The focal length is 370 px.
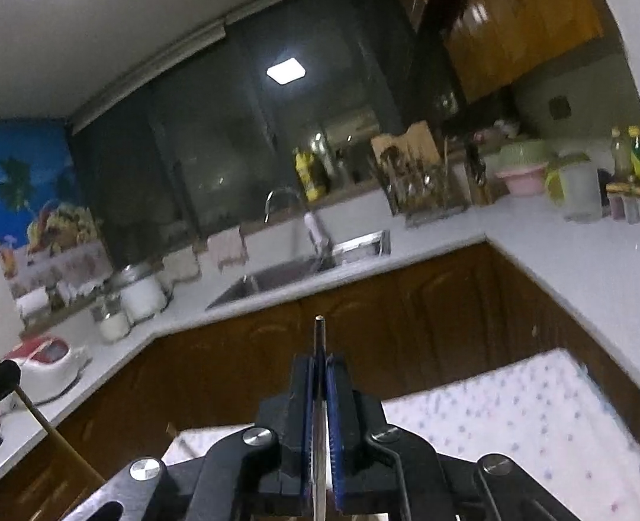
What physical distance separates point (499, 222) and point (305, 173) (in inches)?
37.33

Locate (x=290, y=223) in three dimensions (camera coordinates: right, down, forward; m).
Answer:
(-0.151, -0.191, 1.857)

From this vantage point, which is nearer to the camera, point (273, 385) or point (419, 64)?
point (273, 385)

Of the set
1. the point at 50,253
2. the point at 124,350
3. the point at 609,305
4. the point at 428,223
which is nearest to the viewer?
the point at 609,305

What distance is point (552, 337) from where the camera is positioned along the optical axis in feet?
2.29

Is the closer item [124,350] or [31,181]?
[124,350]

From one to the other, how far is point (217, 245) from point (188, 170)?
21.37 inches

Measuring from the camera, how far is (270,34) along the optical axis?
1788mm

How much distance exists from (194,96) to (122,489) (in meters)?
2.27

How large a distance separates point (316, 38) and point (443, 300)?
153.8 centimetres

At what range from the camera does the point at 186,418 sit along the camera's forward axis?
1518 millimetres

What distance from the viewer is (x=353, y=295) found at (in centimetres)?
131.6

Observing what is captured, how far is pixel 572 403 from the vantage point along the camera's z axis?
391mm

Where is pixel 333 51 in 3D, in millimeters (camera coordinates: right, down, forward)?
(78, -1144, 1767)

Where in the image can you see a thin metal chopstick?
(319, 485)

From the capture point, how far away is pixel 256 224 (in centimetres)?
189.3

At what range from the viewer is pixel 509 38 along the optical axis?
879 millimetres

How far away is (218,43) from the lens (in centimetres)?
183.8
